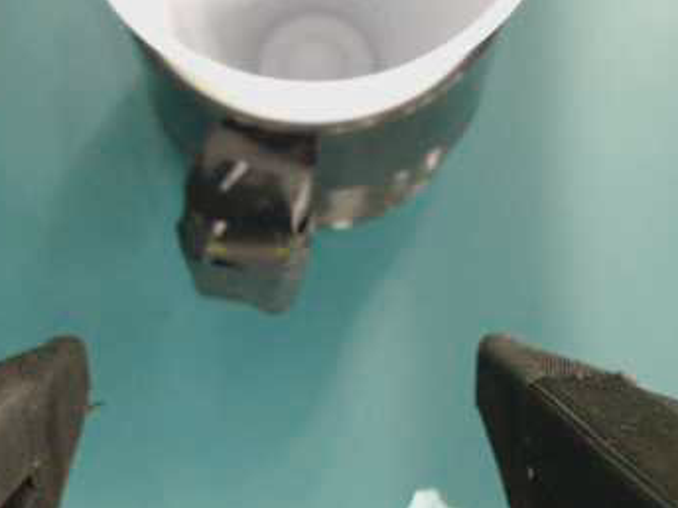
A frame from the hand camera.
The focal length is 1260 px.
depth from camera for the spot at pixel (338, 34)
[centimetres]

26.7 cm.

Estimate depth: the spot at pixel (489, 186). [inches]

10.7 in.

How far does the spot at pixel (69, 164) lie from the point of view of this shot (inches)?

10.6 in.

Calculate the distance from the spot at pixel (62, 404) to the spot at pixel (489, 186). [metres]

0.143 m.

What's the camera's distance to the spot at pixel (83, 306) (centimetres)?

26.1 cm.

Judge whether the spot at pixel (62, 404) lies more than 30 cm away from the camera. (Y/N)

N.

